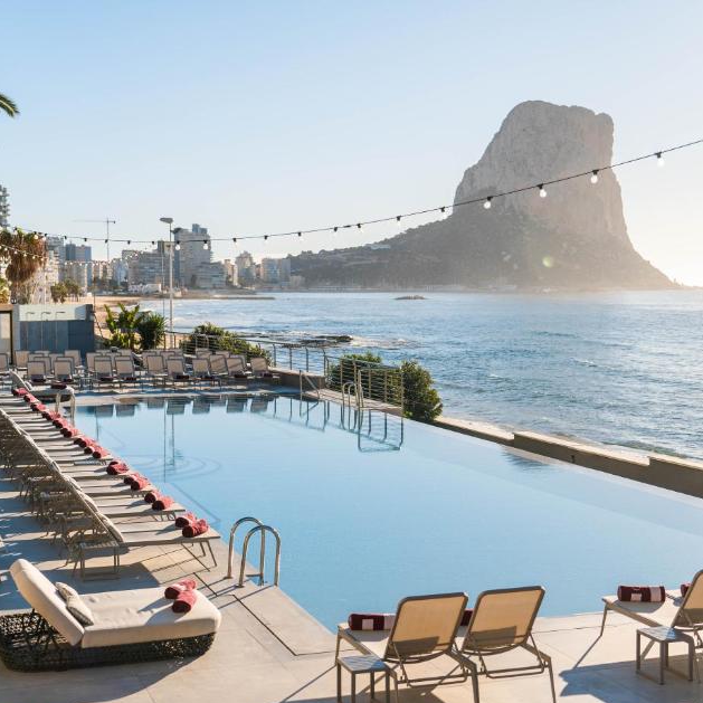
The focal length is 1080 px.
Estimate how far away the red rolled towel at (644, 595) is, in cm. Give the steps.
Edges: (616, 594), (667, 594)
True size: about 33.1 cm
Size in pixels = 667 - 616 = 51 px
Depth = focal length * true size / size in pixels = 1080 * 33.1 / 51 = 700.9 cm
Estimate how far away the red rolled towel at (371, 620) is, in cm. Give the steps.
Edges: (347, 621), (393, 622)
True size: about 26.4 cm
Size in pixels = sqrt((393 - 347)^2 + (622 - 621)^2) = 46 px
Depth = focal length * true size / size in pixels = 1080 * 26.4 / 46 = 619.8 cm
